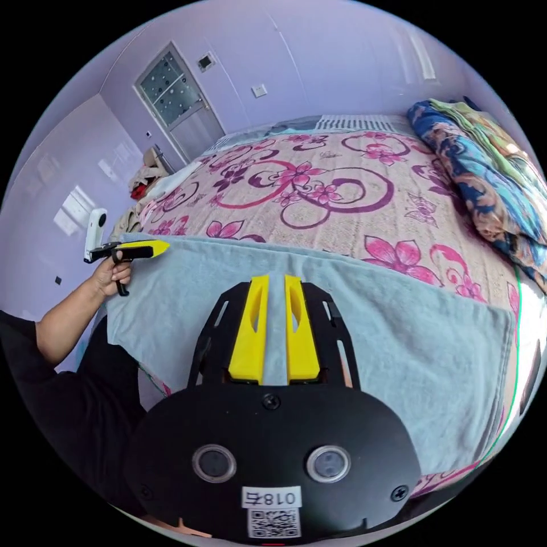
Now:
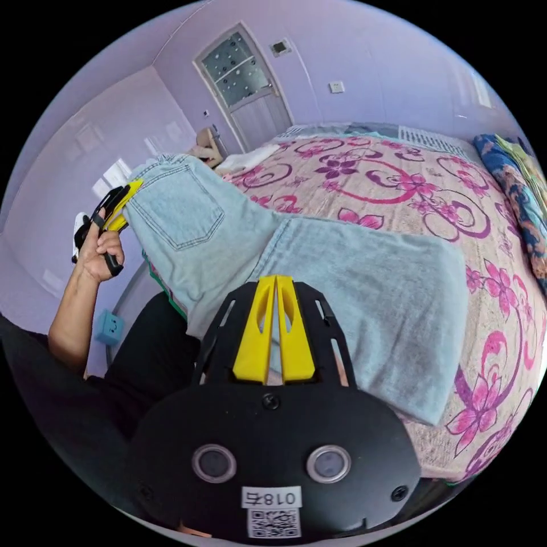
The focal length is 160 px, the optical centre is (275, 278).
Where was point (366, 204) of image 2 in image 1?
[234, 212]
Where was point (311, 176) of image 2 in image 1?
[208, 192]
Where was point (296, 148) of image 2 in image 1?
[212, 162]
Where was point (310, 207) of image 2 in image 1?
[193, 225]
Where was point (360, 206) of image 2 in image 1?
[227, 215]
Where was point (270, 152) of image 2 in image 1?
[192, 171]
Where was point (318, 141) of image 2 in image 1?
[234, 150]
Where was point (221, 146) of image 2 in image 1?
[166, 163]
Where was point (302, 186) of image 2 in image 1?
[197, 204]
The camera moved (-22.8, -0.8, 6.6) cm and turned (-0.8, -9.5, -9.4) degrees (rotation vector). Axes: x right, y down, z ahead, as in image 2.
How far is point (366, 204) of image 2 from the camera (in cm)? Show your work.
Match in image 1: (234, 212)
Lens distortion: too large to triangulate
Estimated depth ~ 32.0 cm
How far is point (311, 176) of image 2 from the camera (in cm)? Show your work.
Match in image 1: (208, 192)
Lens distortion: too large to triangulate
Estimated depth ~ 46.6 cm
